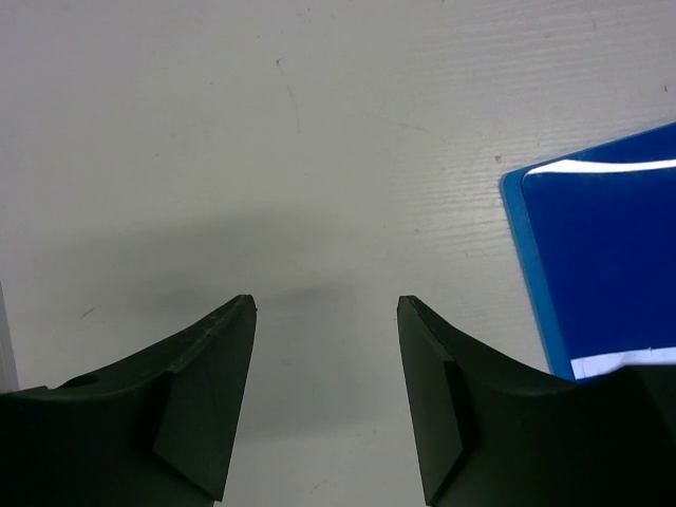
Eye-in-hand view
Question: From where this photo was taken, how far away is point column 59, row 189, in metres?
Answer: Depth: 0.223 m.

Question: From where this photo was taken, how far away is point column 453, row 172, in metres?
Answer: Depth: 0.208 m.

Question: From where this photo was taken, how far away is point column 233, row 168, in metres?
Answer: Depth: 0.216 m.

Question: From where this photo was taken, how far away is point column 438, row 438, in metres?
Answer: Depth: 0.090 m.

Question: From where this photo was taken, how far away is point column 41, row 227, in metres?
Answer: Depth: 0.226 m.

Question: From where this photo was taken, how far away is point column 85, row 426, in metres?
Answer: Depth: 0.053 m.

